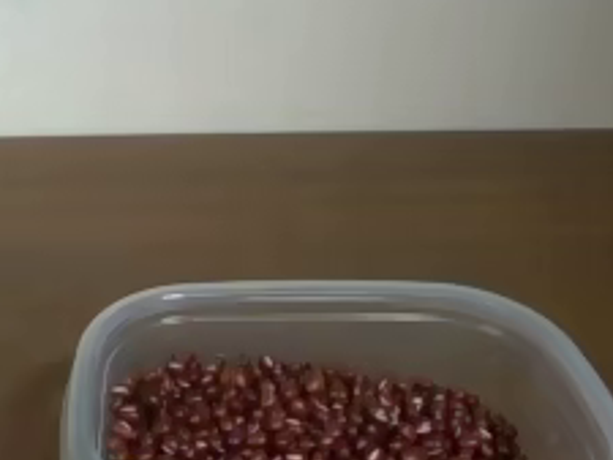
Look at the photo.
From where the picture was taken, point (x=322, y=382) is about 312 millimetres away.
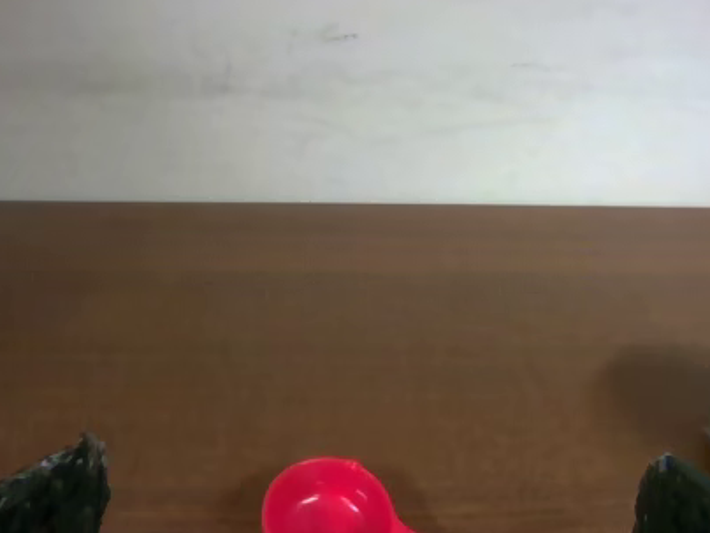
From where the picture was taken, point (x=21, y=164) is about 640 millimetres away.
